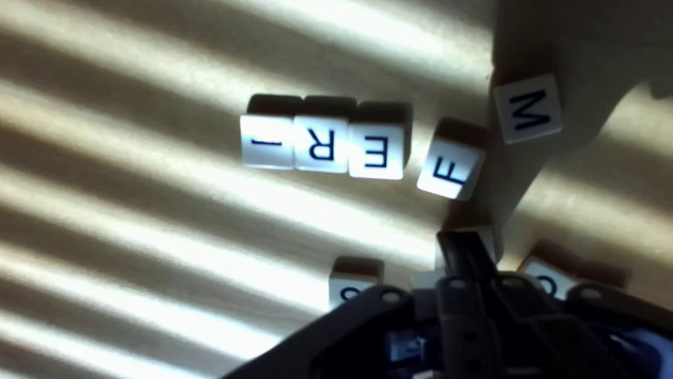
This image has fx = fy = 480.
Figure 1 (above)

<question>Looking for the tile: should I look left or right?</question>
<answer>right</answer>
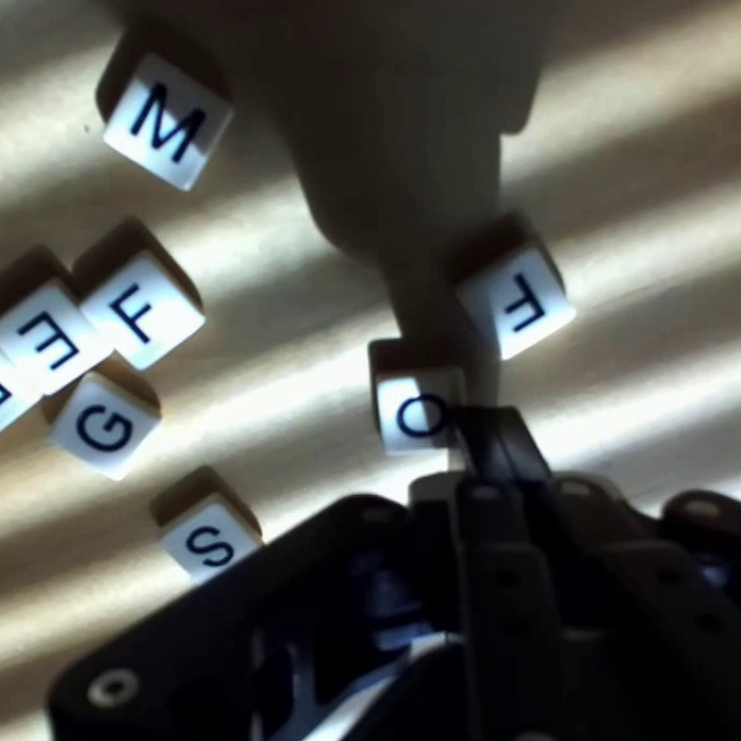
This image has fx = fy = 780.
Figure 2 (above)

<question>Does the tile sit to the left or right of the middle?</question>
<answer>left</answer>
